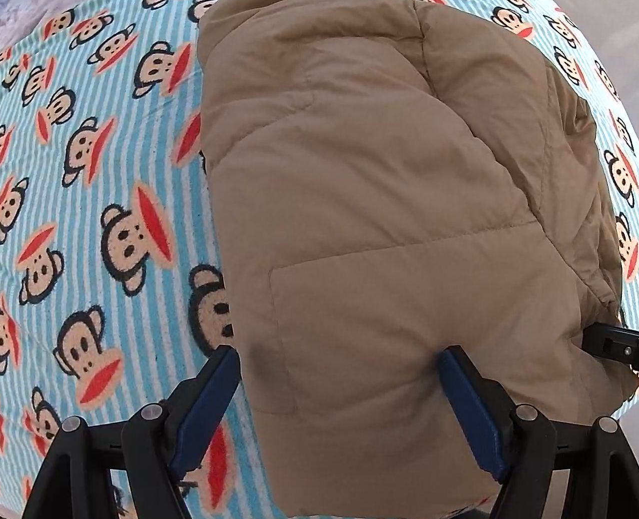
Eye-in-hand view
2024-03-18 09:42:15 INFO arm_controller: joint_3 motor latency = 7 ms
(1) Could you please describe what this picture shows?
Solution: A folded brown padded garment lies on a blue striped fabric printed with cartoon monkey faces, with black gripper fingers visible along the bottom and right edges.
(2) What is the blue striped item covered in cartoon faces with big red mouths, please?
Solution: A monkey-print fabric or blanket
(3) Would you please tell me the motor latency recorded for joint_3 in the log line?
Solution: The recorded motor latency for joint_3 is 7 ms.
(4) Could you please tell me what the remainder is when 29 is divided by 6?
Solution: Five
(5) The jacket located at 376,185 or the monkey-print blanket located at 85,204: which one is nearer the camera?
Solution: jacket
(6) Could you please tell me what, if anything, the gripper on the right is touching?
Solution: The brown padded garment, it appears
(7) Taking the spot at 456,296 as the closer one, how much farther is the spot at 78,211 (cm)?
Solution: 11.0
